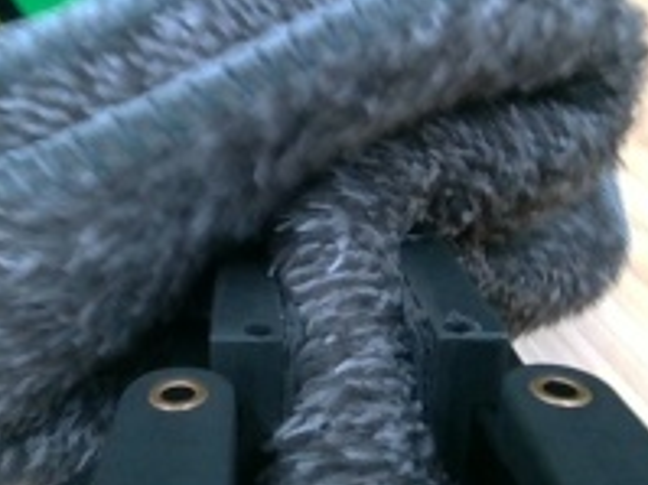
Operator: Check whether the distance from the camera to the grey fluffy cloth seen at (262, 115) exceeds 0.05 m. Yes or no?
Robot: yes
Operator: Could you estimate how far point (4, 50) is from the camera (meters)?
Robot: 0.081 m
Operator: What's the depth to point (366, 112) (meters)?
Robot: 0.086 m
Operator: Tell me how far into the scene point (40, 444) sits, measured from the camera. (Unit: meters)
Robot: 0.086 m
